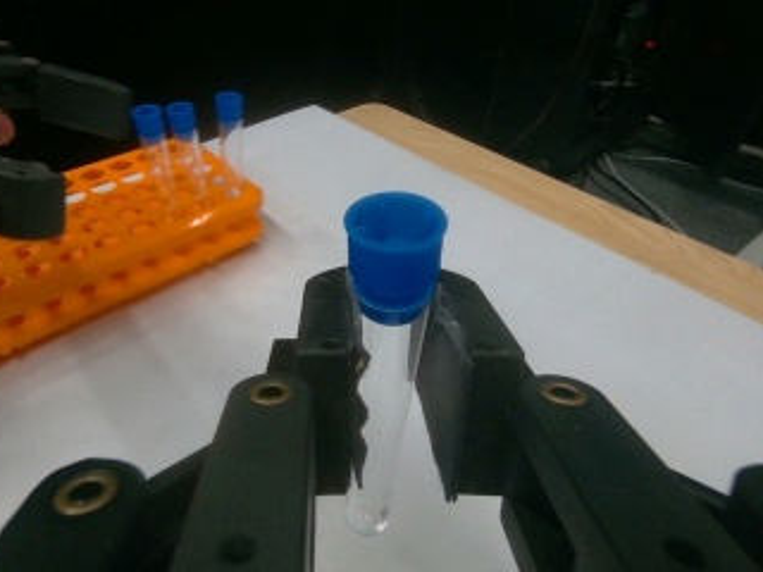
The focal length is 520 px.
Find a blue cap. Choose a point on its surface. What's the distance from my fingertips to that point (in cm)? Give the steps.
Where the fingertips would meet: pixel (376, 315), depth: about 11.2 cm
Blue cap: pixel (394, 220), depth: about 7.3 cm
Forward = object depth - fingertip depth = 7.3 - 11.2 = -3.9 cm
Right of the fingertips: about 0.0 cm
Down from the fingertips: about -1.6 cm
Distance = sqrt(forward^2 + right^2 + down^2) = sqrt((-3.9)^2 + 0.0^2 + (-1.6)^2) = 4.2 cm
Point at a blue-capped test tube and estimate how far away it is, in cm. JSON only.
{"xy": [230, 101], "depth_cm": 32.4}
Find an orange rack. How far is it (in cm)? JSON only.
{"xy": [3, 291], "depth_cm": 29.3}
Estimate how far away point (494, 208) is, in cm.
43.9
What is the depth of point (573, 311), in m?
0.345
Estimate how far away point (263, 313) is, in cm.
34.6
